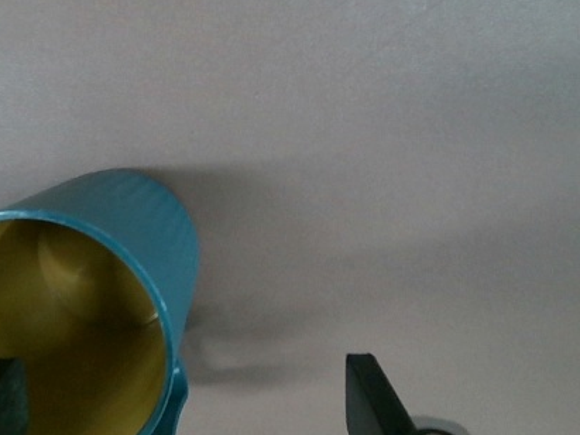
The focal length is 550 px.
In the gripper's forward direction, the gap from the tips to the cup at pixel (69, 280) measures 7.9 centimetres.
The left/right displacement of the cup relative to the tool tip is 5.6 centimetres left.
